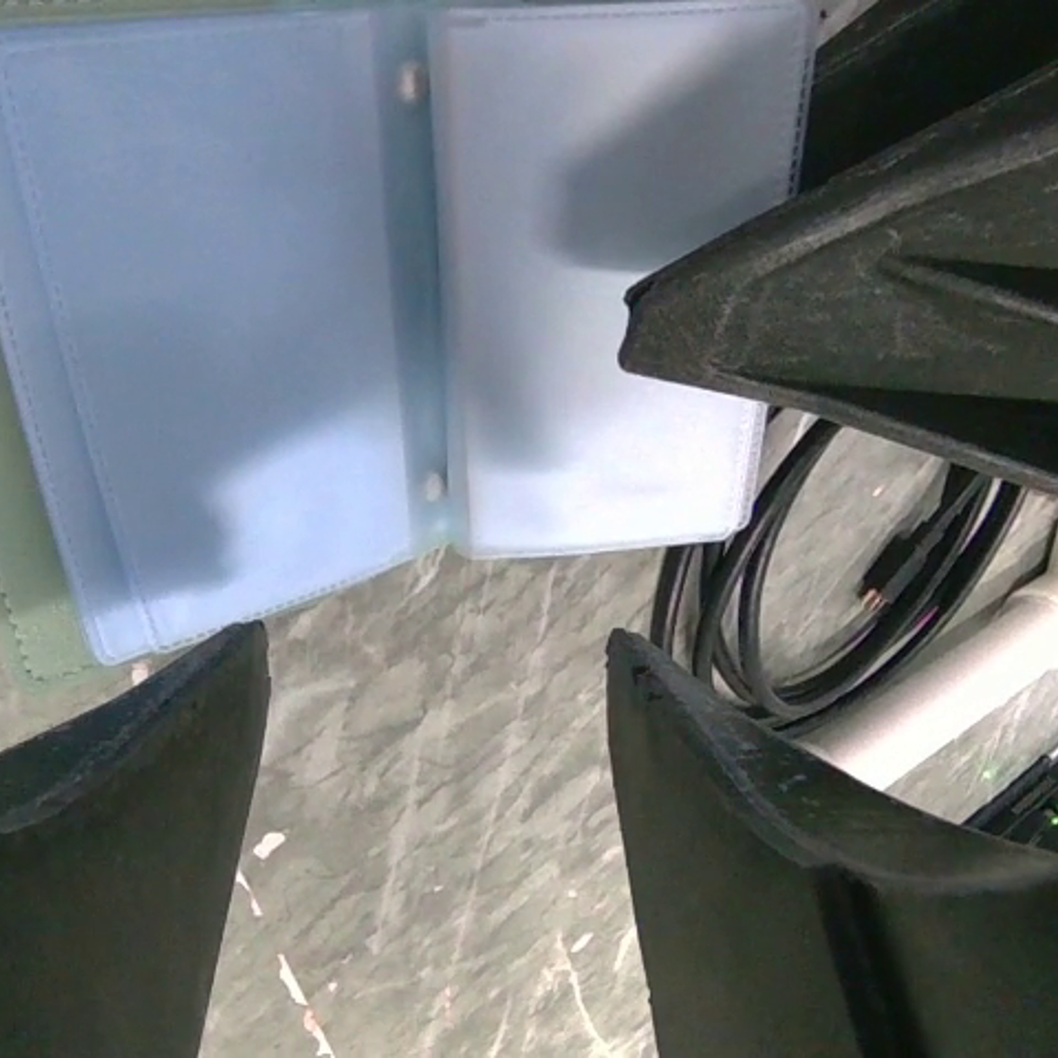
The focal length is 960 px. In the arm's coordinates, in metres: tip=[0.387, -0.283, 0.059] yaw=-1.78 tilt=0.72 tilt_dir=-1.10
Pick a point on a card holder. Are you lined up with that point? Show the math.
Card holder: at (322, 214)
Where the gripper would land if it went straight down: (339, 562)
Gap right in the picture ≈ -0.001 m
Gap up in the picture ≈ 0.061 m
Picture right, in the arm's axes = (cos(yaw), sin(yaw)) = (cos(-1.78), sin(-1.78)) = (-0.208, -0.978)
Picture up, in the arm's axes = (-sin(yaw), cos(yaw)) = (0.978, -0.208)
Move = gap right * picture right + gap up * picture up = -0.001 * (-0.208, -0.978) + 0.061 * (0.978, -0.208) = (0.060, -0.012) m
New position = tip + move = (0.387, -0.283) + (0.060, -0.012) = (0.447, -0.295) m
Distance to move = sqrt(0.060^2 + (-0.012)^2) = 0.061 m
Lined up (within 0.02 m)? 0.061 >= 0.02, so no
